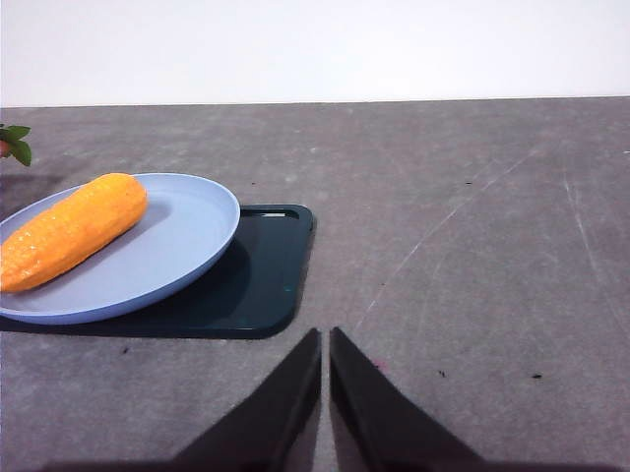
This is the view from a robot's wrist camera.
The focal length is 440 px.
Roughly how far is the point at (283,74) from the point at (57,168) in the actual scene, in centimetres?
34.2 centimetres
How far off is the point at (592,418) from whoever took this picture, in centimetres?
22.9 centimetres
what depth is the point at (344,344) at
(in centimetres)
10.7 centimetres
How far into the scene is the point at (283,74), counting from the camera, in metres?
0.683 metres
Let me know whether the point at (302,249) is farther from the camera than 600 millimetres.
No
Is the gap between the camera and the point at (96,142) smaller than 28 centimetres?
No
